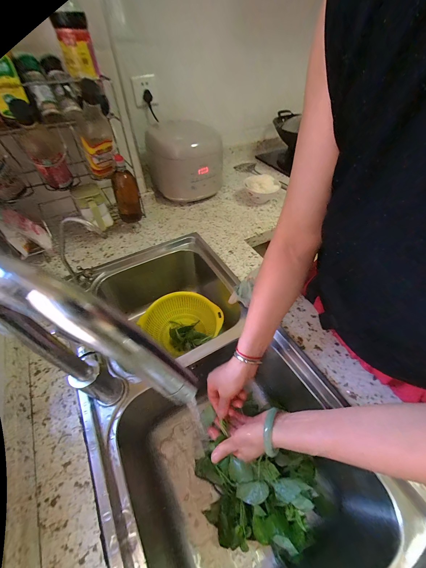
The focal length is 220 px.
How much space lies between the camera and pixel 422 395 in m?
0.340

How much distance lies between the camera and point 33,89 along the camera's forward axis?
42.4cm

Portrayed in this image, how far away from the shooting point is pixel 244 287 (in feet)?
1.649

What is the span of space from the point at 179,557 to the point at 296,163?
2.224 feet

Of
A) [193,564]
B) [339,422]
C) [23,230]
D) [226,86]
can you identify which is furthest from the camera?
[226,86]

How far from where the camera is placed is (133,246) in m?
0.652

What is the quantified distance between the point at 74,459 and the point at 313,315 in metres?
0.508

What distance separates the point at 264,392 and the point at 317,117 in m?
0.571

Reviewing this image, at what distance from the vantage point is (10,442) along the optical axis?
0.317 meters

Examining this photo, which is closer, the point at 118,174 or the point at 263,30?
the point at 118,174

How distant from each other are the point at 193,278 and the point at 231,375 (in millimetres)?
417

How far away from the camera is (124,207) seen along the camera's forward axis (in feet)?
2.452

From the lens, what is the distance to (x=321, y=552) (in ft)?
1.304

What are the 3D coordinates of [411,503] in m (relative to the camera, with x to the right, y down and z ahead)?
(0.282, 0.312, 0.316)

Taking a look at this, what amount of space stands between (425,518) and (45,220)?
990 millimetres

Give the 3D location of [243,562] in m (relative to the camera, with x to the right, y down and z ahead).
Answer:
(0.055, 0.499, 0.398)

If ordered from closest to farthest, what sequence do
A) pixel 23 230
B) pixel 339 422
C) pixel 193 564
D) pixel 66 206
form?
pixel 339 422 → pixel 193 564 → pixel 23 230 → pixel 66 206

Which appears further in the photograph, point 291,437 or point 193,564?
point 193,564

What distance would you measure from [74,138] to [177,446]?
765mm

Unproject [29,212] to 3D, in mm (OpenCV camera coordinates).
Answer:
(-499, -195, 603)

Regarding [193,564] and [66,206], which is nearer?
[193,564]

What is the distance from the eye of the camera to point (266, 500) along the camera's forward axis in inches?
16.34

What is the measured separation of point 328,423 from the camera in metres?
0.298
